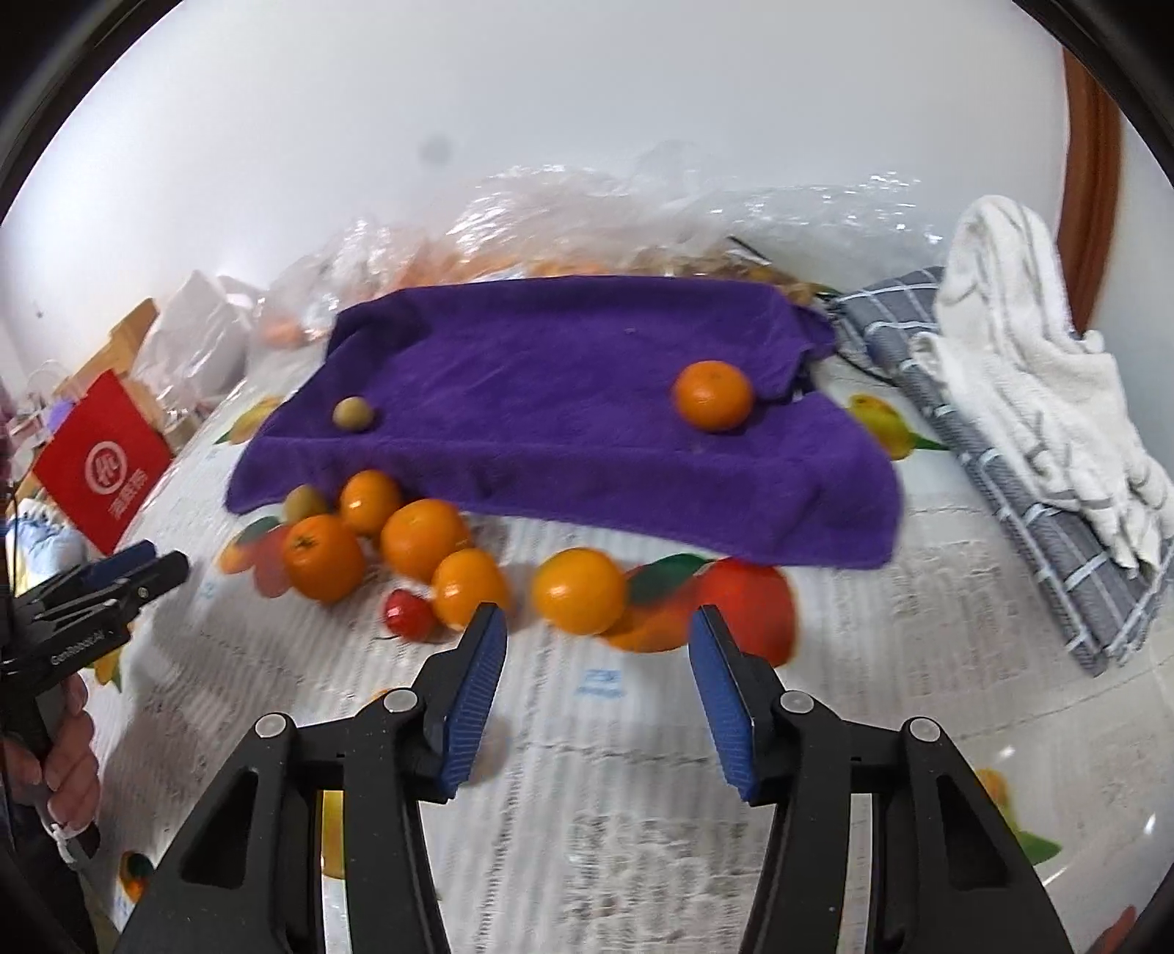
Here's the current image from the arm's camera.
> Advising a photographer using on-camera flash on two matching objects: which risks being overexposed, the small yellow-green fruit at 354,414 or the small red fruit at 408,613?
the small red fruit
> Turned a quarter turn counterclockwise, would the small red fruit at 408,613 sit above the tangerine at 714,394 in the picture?
no
> In image pixel coordinates, with x growing rightward, does the small yellow-green fruit at 354,414 have a smaller x value than the tangerine at 714,394?
yes
> After mirroring the image top-to-bottom, which would appear higher, the small red fruit at 408,613 or the small yellow-green fruit at 354,414?
the small red fruit
